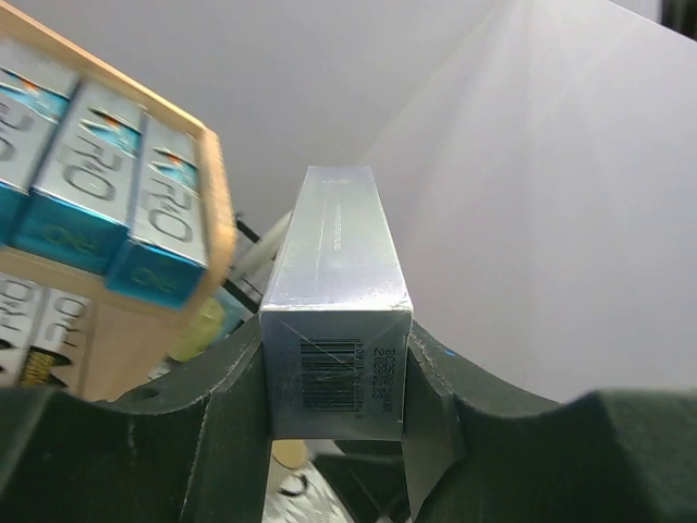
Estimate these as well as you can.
From the viewpoint of this photo, point x=227, y=241 is twenty-eight centimetres away.
Measured from the camera, point x=283, y=229 is sixty-seven centimetres away.
Of point x=603, y=348 and point x=354, y=150, the lower depth value goes to point x=603, y=348.
The camera sees point x=612, y=359 at a depth of sixty-two centimetres.
Relative to the camera, point x=283, y=435 sits at a depth of twelve centimetres.
Between point x=603, y=348 and point x=612, y=359, the distance is two centimetres.
